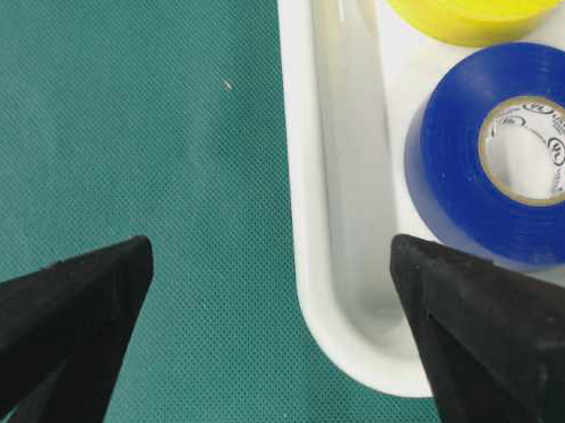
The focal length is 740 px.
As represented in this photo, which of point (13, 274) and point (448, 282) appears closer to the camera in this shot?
point (448, 282)

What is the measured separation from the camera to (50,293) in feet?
0.36

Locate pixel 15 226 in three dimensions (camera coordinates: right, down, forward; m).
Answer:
(-0.085, 0.005, 0.232)

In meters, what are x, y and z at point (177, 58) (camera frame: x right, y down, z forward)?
(-0.036, -0.053, 0.254)

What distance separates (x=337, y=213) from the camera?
0.24 m

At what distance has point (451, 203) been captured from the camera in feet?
0.76

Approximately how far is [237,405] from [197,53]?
0.392 feet

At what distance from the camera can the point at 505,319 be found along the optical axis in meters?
0.10

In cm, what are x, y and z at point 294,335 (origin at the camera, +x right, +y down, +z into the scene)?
(0.4, 4.0, 23.4)

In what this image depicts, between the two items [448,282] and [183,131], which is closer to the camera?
[448,282]

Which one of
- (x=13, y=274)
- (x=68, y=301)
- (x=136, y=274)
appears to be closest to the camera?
(x=68, y=301)

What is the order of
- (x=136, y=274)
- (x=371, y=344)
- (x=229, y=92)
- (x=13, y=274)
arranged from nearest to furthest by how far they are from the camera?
1. (x=136, y=274)
2. (x=371, y=344)
3. (x=13, y=274)
4. (x=229, y=92)

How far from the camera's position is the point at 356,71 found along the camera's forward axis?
0.26m

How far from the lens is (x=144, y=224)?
23.7 centimetres

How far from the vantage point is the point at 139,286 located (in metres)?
0.15

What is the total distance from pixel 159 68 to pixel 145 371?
10.2cm

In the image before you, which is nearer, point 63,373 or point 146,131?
point 63,373

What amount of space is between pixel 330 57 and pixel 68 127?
0.301ft

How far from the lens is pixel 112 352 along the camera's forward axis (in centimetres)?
13.3

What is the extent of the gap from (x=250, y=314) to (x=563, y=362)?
0.16 m

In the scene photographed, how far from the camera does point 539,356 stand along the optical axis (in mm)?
87

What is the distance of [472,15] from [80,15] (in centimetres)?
13.3

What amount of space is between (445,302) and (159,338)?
128 millimetres
